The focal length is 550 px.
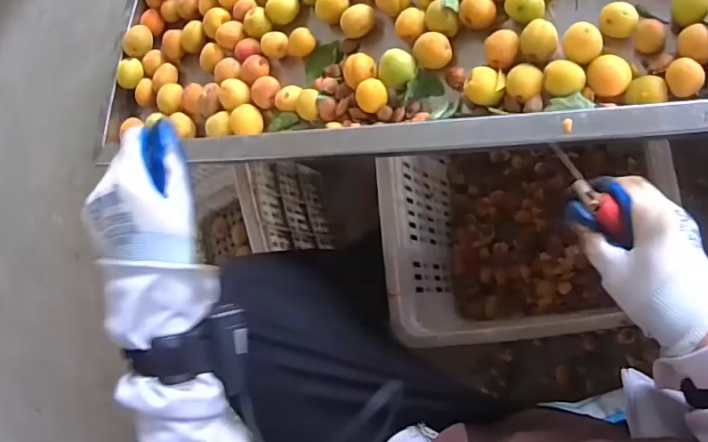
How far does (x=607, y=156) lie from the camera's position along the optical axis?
28.94 inches

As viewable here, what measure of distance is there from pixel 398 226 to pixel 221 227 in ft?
1.832

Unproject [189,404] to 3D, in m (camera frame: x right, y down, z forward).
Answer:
(-0.127, 0.137, 0.379)

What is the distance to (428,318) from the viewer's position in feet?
2.403

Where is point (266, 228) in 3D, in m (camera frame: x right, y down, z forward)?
(-0.133, 0.014, 0.823)

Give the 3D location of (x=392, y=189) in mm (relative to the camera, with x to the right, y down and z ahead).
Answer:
(50, -41, 697)

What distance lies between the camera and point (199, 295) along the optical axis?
1.410 feet

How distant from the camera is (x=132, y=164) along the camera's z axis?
378mm

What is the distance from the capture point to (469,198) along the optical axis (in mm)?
851

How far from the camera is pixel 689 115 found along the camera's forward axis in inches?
14.36

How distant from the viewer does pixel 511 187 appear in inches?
32.78

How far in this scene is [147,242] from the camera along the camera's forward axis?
0.380m

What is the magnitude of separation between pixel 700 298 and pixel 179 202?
0.371m

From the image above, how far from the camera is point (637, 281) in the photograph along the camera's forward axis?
0.325 m
